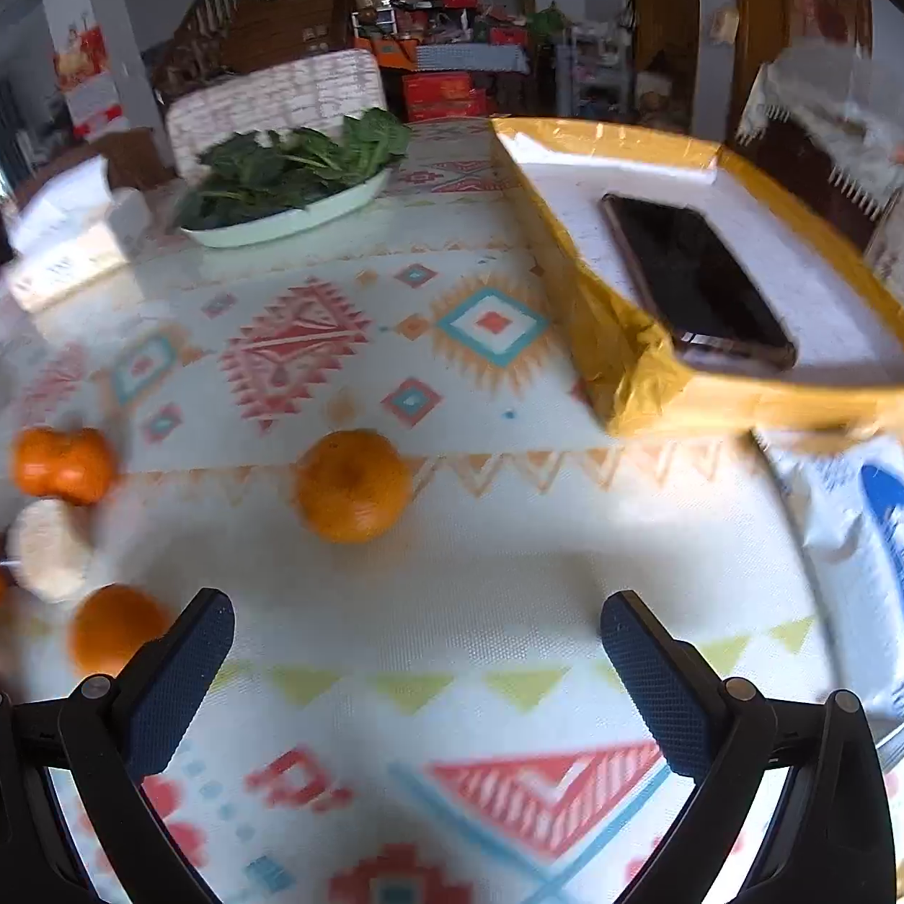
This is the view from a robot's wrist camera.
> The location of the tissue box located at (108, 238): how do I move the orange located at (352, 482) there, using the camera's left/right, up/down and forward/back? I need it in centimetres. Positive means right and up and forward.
[-24.5, +19.7, +15.9]
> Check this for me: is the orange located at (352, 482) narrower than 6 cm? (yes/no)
yes
